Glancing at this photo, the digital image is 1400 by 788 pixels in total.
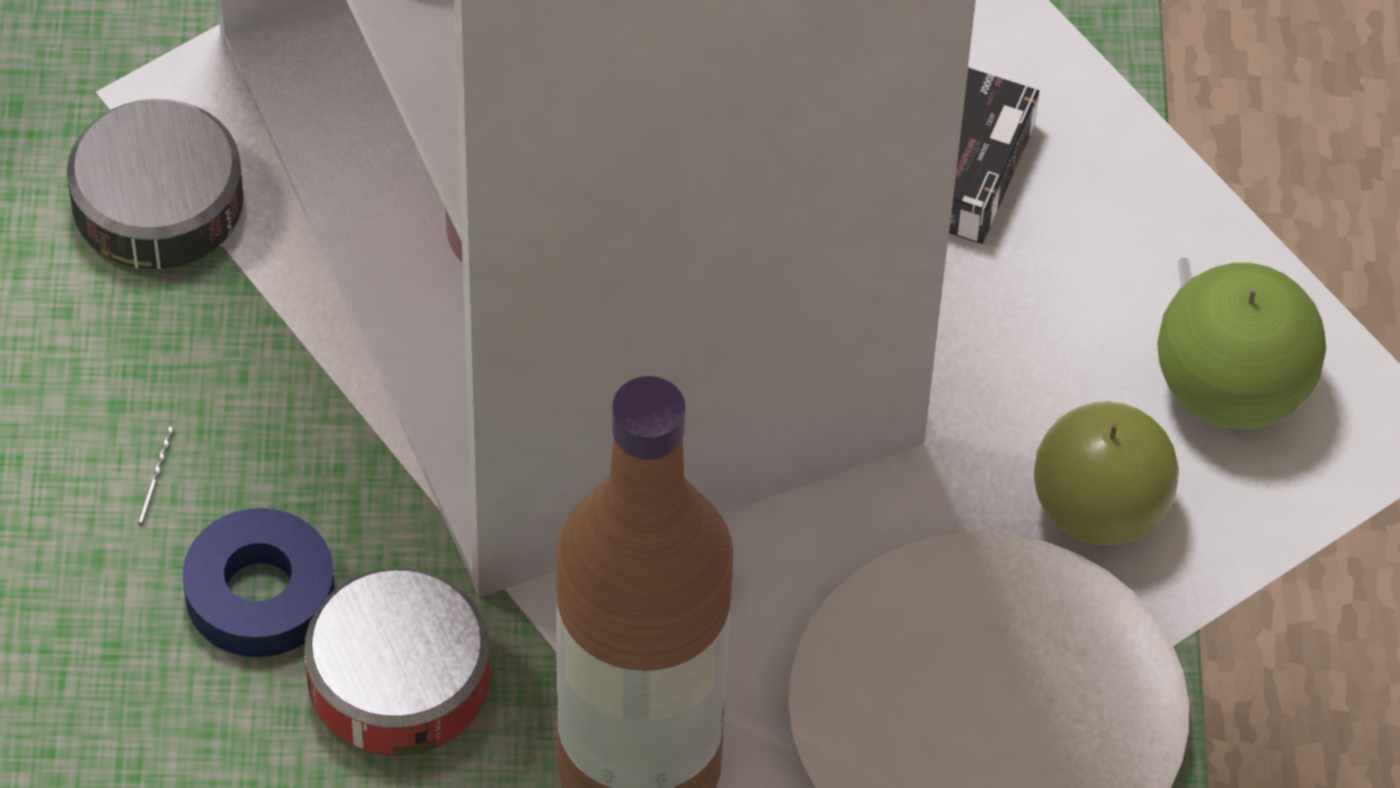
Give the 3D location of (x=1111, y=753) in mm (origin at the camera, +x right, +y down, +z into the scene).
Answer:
(190, 166, 2213)

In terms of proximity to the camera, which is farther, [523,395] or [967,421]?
[967,421]

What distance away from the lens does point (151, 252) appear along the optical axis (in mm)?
2340

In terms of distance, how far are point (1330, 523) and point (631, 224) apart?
1.411 ft

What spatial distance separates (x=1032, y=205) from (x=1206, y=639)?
96.2 centimetres

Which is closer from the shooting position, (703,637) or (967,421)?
(703,637)

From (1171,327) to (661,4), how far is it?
44.6 cm

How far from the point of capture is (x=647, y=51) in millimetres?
1955

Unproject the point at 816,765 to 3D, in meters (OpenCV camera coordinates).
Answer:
(0.053, 0.170, 2.197)

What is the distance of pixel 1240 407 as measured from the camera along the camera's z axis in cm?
227.6

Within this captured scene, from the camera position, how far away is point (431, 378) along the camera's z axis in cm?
231.7

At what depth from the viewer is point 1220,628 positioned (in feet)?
10.838

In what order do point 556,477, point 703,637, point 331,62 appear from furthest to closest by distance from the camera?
point 331,62 → point 556,477 → point 703,637

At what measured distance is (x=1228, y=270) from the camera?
2289 millimetres

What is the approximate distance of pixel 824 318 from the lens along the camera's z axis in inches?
85.87

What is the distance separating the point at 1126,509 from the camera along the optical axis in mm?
2239

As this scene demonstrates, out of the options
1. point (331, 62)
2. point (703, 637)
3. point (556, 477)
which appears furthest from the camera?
point (331, 62)

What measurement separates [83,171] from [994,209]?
0.449m

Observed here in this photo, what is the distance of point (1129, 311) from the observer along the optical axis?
7.736ft

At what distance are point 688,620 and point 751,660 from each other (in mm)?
207

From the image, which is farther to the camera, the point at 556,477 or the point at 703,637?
the point at 556,477

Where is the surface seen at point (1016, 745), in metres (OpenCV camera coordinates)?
(0.147, 0.163, 2.218)

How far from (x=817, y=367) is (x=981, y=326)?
16.2 centimetres
